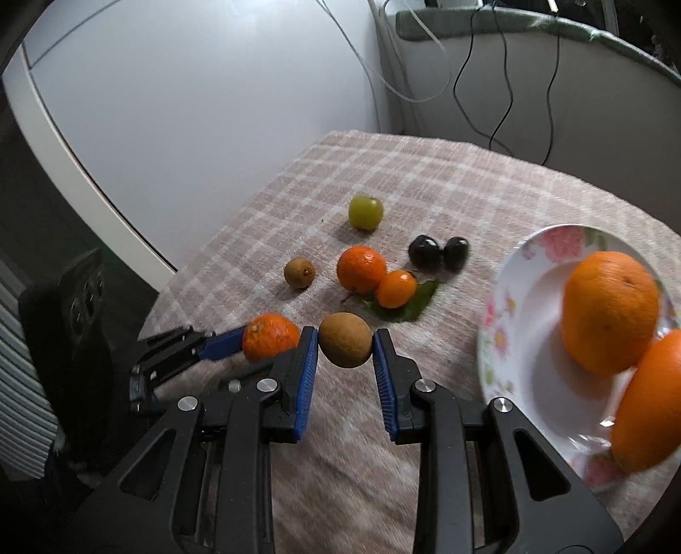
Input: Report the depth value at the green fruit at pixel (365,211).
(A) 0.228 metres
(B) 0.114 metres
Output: A
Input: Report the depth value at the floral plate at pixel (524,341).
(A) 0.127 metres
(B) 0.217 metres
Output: A
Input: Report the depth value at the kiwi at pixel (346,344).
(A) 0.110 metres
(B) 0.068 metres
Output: A
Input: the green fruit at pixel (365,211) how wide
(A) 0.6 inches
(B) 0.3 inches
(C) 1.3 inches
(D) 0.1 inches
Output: C
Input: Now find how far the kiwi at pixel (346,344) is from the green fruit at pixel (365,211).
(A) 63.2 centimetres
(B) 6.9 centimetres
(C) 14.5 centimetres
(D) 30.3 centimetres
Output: C
